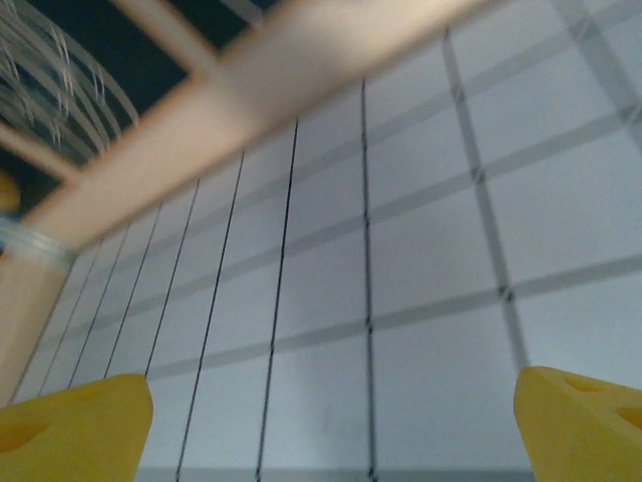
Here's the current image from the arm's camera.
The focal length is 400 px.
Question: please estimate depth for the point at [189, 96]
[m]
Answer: Its depth is about 0.526 m.

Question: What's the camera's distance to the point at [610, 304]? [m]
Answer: Looks like 0.211 m.

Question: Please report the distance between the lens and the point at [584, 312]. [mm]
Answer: It's roughly 217 mm from the lens.

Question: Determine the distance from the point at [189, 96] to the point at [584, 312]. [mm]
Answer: Estimated: 504 mm.

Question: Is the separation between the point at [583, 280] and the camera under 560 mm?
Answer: Yes

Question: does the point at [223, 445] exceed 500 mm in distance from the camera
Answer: No

